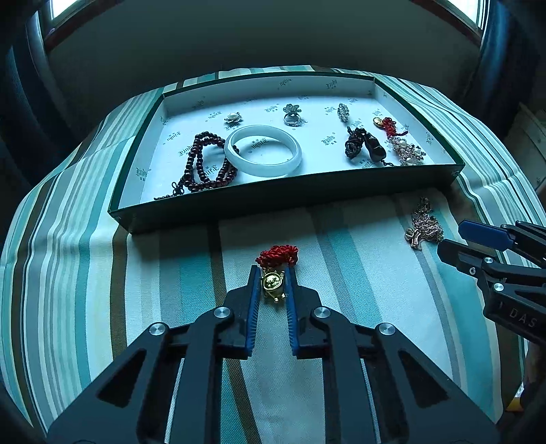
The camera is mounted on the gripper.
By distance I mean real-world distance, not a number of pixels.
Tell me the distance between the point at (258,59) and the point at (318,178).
512 millimetres
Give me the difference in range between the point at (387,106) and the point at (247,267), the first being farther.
113 millimetres
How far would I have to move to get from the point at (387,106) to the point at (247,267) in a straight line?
303 millimetres
